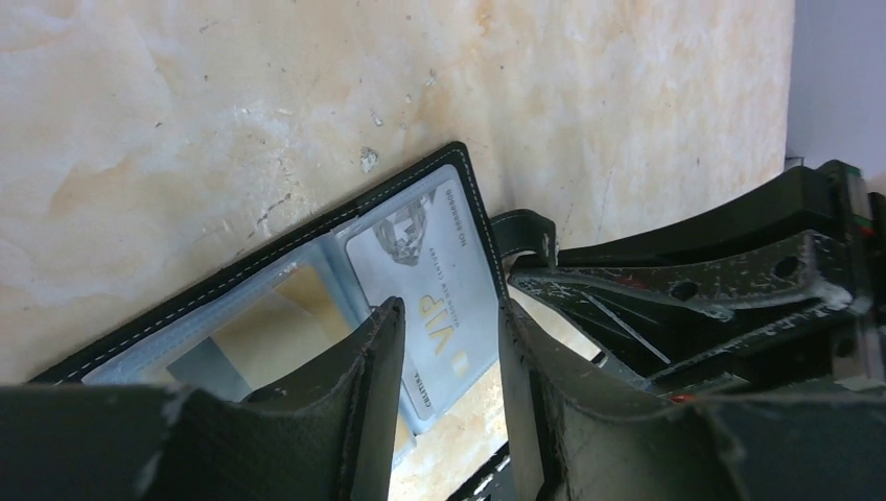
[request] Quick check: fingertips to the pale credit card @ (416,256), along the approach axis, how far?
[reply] Approximately 1 inch
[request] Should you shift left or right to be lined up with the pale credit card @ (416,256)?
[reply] Left
